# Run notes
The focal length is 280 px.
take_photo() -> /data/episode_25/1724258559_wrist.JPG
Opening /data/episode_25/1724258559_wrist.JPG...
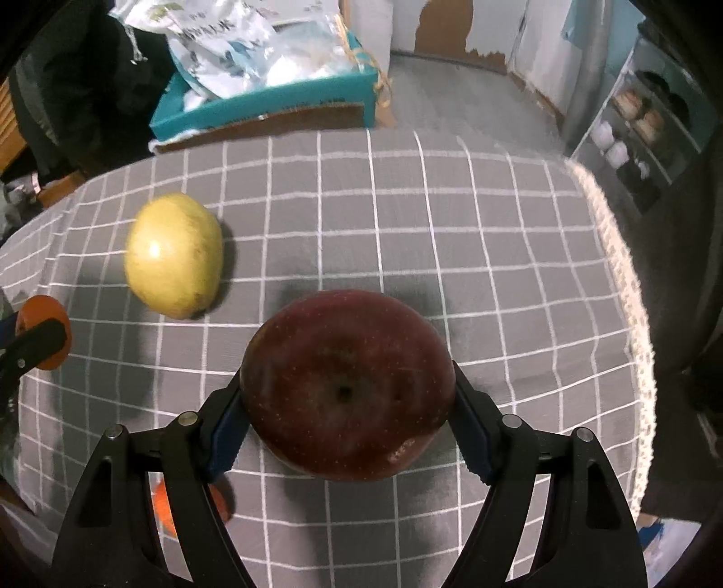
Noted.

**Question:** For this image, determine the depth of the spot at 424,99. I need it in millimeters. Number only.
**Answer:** 862

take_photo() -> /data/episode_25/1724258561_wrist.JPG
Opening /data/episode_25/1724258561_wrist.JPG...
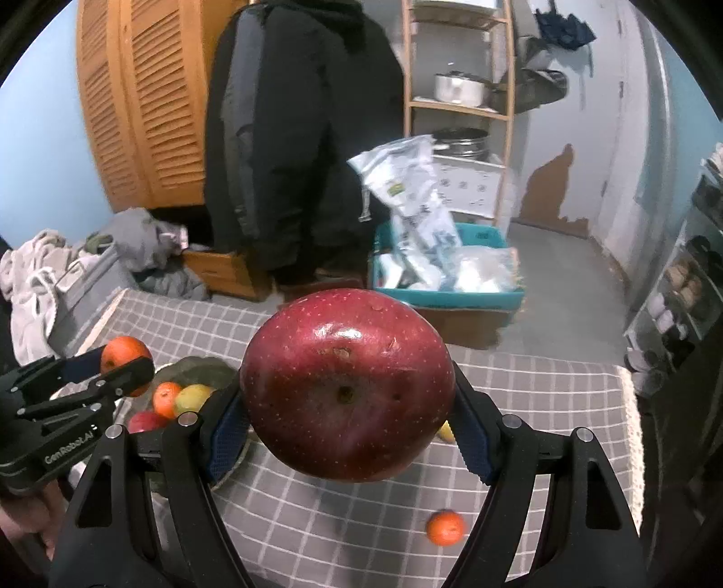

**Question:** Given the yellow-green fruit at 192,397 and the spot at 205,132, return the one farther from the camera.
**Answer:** spot at 205,132

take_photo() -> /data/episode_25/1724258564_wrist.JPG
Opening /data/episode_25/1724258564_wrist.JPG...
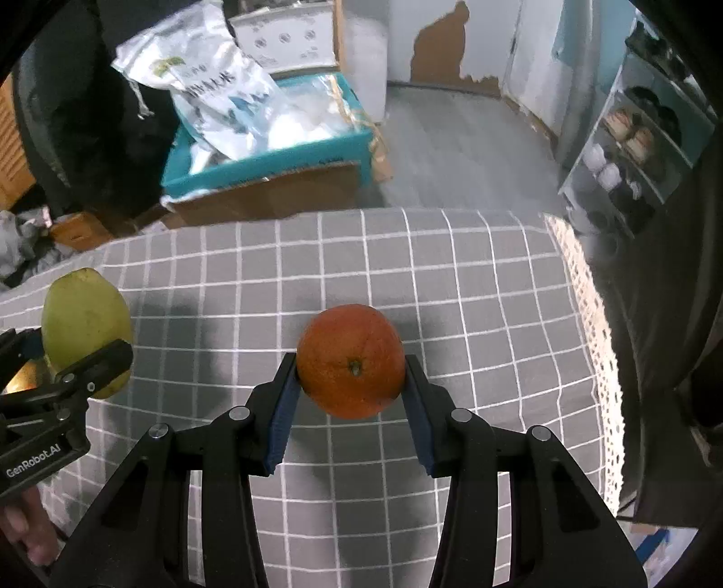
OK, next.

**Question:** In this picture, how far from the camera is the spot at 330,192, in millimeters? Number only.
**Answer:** 460

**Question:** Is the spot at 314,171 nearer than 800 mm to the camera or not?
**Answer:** yes

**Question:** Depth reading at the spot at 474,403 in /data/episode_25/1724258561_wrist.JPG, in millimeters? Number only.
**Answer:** 82

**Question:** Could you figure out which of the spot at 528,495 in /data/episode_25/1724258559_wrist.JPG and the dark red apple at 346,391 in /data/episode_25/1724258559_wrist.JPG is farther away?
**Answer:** dark red apple at 346,391 in /data/episode_25/1724258559_wrist.JPG

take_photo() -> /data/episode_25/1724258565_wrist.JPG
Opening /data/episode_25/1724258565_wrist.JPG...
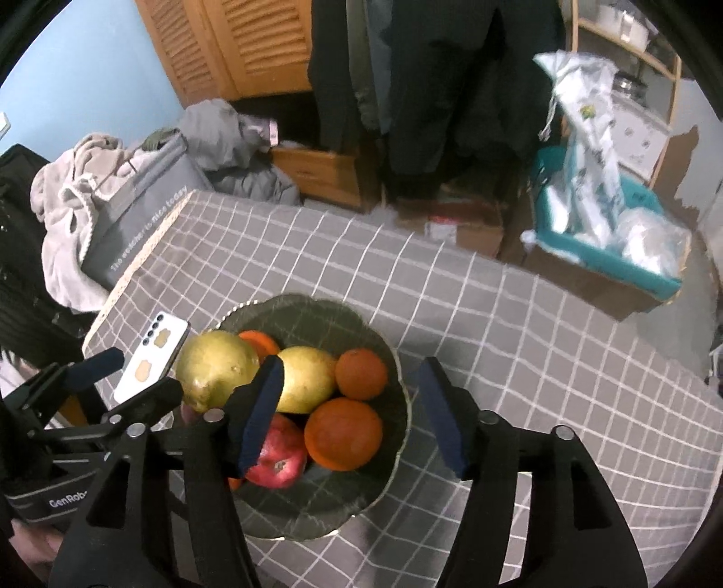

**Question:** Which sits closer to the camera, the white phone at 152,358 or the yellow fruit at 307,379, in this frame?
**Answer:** yellow fruit

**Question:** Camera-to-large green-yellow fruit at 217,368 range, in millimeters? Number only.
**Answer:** 180

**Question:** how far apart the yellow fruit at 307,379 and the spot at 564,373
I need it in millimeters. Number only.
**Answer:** 262

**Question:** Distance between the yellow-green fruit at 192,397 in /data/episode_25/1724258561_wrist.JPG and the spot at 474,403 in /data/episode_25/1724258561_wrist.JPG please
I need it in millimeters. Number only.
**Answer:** 376

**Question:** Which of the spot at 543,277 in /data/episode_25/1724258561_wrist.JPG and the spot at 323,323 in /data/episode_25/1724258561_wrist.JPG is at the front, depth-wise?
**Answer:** spot at 323,323 in /data/episode_25/1724258561_wrist.JPG

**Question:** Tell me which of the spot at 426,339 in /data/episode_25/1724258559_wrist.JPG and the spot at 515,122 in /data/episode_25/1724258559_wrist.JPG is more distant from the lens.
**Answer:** spot at 515,122 in /data/episode_25/1724258559_wrist.JPG

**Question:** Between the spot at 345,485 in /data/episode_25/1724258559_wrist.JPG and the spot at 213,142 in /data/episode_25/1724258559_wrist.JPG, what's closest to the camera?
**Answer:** spot at 345,485 in /data/episode_25/1724258559_wrist.JPG

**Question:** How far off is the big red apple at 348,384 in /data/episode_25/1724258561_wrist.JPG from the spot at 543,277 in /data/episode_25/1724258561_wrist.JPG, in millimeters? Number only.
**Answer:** 1389

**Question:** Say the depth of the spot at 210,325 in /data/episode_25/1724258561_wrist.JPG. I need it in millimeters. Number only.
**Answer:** 488

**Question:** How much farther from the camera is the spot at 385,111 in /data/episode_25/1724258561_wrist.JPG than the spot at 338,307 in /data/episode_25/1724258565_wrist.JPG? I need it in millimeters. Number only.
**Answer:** 330

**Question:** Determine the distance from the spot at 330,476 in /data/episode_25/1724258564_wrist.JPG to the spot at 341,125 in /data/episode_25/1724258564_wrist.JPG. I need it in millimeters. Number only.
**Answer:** 438

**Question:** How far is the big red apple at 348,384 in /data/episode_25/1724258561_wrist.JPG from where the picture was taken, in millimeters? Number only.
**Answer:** 78

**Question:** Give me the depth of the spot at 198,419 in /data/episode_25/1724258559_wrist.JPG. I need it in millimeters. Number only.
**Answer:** 71

